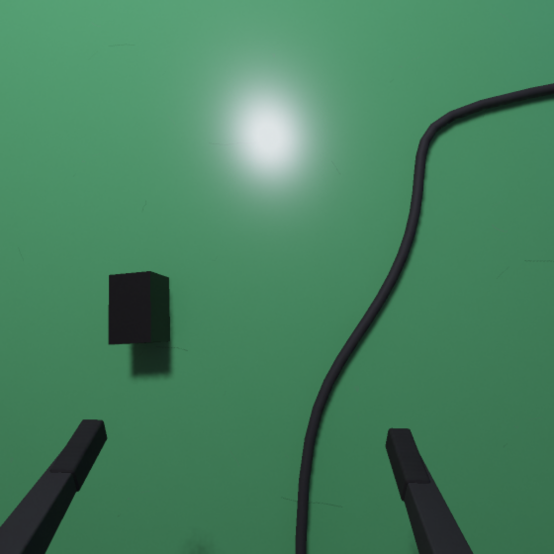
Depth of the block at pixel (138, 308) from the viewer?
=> It's about 20.1 cm away.
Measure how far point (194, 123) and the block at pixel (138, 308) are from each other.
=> Roughly 12.2 cm.
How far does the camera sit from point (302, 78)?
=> Around 23.3 cm.
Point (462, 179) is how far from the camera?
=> It's 20.9 cm away.
